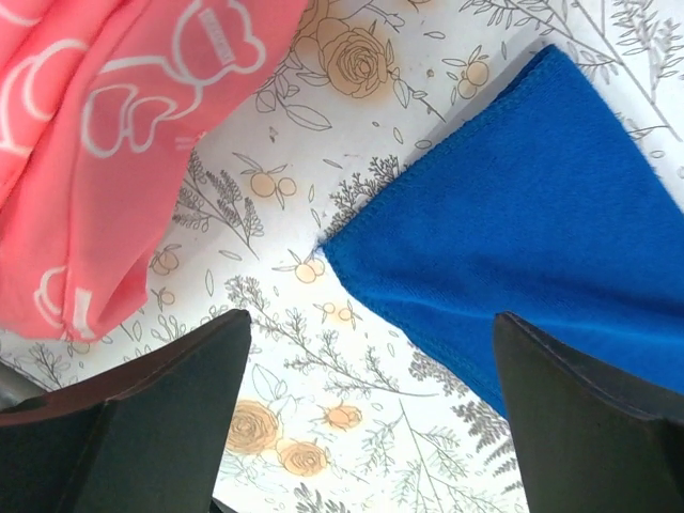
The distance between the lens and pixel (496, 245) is 22.0 cm.
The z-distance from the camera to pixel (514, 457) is 27.8 cm.
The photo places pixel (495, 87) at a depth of 19.6 cm.
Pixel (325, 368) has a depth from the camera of 25.1 cm.
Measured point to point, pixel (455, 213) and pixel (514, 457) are 16.8 cm apart.
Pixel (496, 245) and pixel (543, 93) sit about 7.2 cm from each other.
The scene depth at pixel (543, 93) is 19.3 cm.
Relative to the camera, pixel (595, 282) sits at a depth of 22.5 cm.
